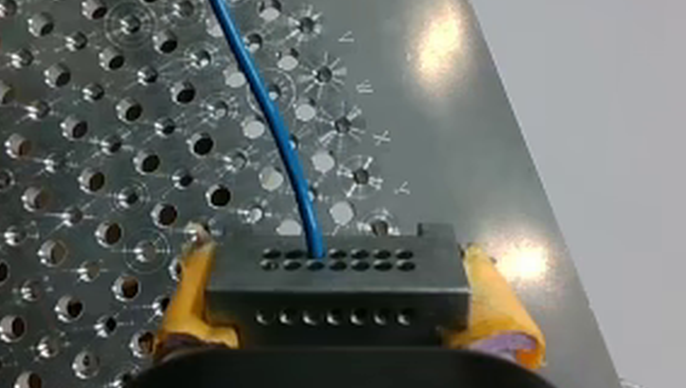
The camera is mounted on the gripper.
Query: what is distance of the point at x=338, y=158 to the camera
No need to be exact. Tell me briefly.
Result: Measured from the camera, the point at x=338, y=158 is 0.26 m away.
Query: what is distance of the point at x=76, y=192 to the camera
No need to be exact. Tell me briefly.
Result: Measured from the camera, the point at x=76, y=192 is 0.26 m away.
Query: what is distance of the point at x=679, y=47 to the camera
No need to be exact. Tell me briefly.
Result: Measured from the camera, the point at x=679, y=47 is 0.29 m away.
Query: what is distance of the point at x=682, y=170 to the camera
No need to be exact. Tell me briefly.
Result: Measured from the camera, the point at x=682, y=170 is 0.28 m away.
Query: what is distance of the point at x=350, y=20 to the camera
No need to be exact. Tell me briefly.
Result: Measured from the camera, the point at x=350, y=20 is 0.27 m away.
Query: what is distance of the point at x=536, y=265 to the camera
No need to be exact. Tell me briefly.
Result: Measured from the camera, the point at x=536, y=265 is 0.26 m away.
